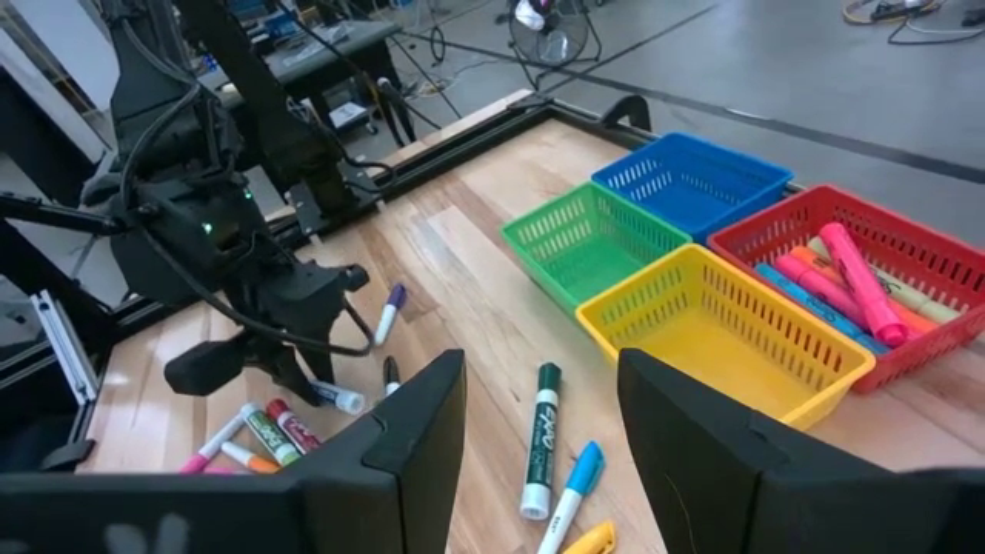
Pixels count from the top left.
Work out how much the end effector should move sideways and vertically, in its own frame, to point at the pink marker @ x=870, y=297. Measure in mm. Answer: 241 millimetres right / 71 millimetres down.
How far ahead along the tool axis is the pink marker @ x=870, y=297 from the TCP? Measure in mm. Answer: 209 millimetres.
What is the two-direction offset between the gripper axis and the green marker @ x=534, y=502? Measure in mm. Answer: 16 millimetres right / 185 millimetres down.
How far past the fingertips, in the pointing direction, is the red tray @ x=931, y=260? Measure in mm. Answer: 229 millimetres.
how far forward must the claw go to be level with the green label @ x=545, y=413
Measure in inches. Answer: 8 inches.
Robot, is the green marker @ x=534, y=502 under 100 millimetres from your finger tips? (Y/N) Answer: N.
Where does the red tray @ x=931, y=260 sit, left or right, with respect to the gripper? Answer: Right.
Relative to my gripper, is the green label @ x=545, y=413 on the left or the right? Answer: Right.
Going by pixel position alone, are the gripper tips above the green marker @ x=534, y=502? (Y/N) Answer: Y.
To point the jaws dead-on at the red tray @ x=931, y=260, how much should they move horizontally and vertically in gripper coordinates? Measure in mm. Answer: 293 millimetres right / 51 millimetres down.
